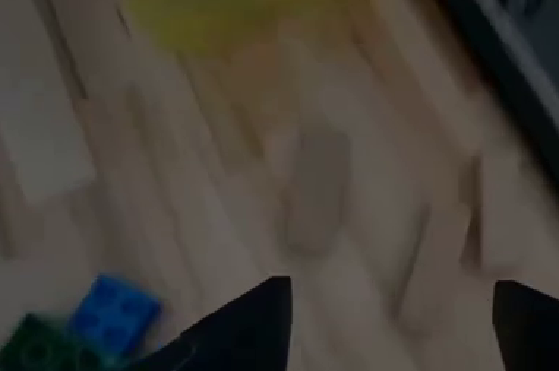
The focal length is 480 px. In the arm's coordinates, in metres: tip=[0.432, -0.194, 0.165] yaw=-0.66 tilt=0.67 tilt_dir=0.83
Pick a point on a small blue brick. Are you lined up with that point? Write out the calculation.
Small blue brick: at (116, 314)
Where the gripper would land, going straight down: (352, 337)
Gap right in the image ≈ -0.124 m
Gap up in the image ≈ 0.009 m
Image right, in the arm's axes = (cos(yaw), sin(yaw)) = (cos(-0.66), sin(-0.66)) = (0.790, -0.613)
Image up, in the arm's axes = (-sin(yaw), cos(yaw)) = (0.613, 0.790)
Move = gap right × image right + gap up × image up = -0.124 × (0.790, -0.613) + 0.009 × (0.613, 0.790) = (-0.092, 0.083) m
Goal = tip + move = (0.432, -0.194) + (-0.092, 0.083) = (0.340, -0.111) m
Distance to move = √((-0.092)² + 0.083²) = 0.124 m
Lined up (within 0.02 m)? 0.124 ≥ 0.02, so no
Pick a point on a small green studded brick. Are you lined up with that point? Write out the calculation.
Small green studded brick: at (44, 360)
Where the gripper would land, going straight down: (352, 337)
Gap right in the image ≈ -0.155 m
Gap up in the image ≈ -0.014 m
Image right, in the arm's axes = (cos(yaw), sin(yaw)) = (cos(-0.66), sin(-0.66)) = (0.790, -0.613)
Image up, in the arm's axes = (-sin(yaw), cos(yaw)) = (0.613, 0.790)
Move = gap right × image right + gap up × image up = -0.155 × (0.790, -0.613) + (-0.014) × (0.613, 0.790) = (-0.131, 0.084) m
Goal = tip + move = (0.432, -0.194) + (-0.131, 0.084) = (0.301, -0.110) m
Distance to move = √((-0.131)² + 0.084²) = 0.156 m
Lined up (within 0.02 m)? 0.156 ≥ 0.02, so no
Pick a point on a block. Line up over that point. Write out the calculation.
Block: at (324, 154)
Where the gripper would land, going straight down: (352, 337)
Gap right in the image ≈ -0.019 m
Gap up in the image ≈ 0.107 m
Image right, in the arm's axes = (cos(yaw), sin(yaw)) = (cos(-0.66), sin(-0.66)) = (0.790, -0.613)
Image up, in the arm's axes = (-sin(yaw), cos(yaw)) = (0.613, 0.790)
Move = gap right × image right + gap up × image up = -0.019 × (0.790, -0.613) + 0.107 × (0.613, 0.790) = (0.051, 0.096) m
Goal = tip + move = (0.432, -0.194) + (0.051, 0.096) = (0.483, -0.098) m
Distance to move = √(0.051² + 0.096²) = 0.109 m
Lined up already (within 0.02 m)? 0.109 ≥ 0.02, so no
